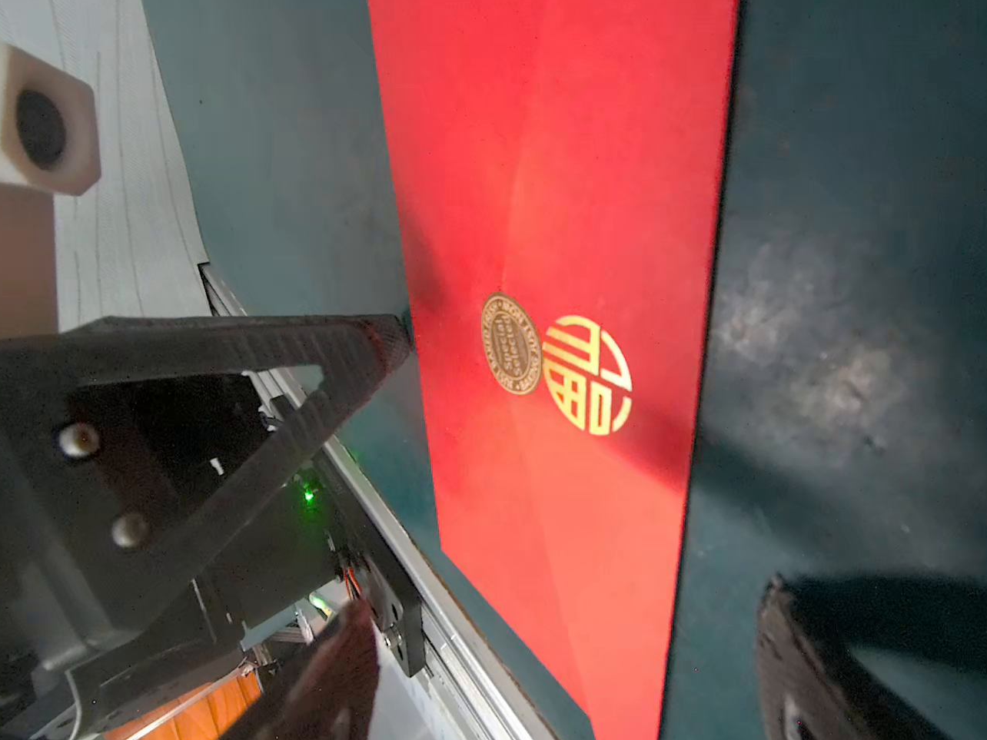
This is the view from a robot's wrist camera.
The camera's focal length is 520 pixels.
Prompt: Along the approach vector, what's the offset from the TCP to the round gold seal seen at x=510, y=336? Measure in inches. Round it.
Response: 2

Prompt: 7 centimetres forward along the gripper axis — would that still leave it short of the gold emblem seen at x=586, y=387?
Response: no

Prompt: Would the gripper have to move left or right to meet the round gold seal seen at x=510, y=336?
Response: left

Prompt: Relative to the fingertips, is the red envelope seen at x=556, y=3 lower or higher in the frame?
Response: higher

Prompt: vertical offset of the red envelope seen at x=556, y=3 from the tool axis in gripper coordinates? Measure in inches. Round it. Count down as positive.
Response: -4

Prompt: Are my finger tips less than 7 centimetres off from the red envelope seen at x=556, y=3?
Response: no

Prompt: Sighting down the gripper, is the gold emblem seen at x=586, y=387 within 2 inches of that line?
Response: yes

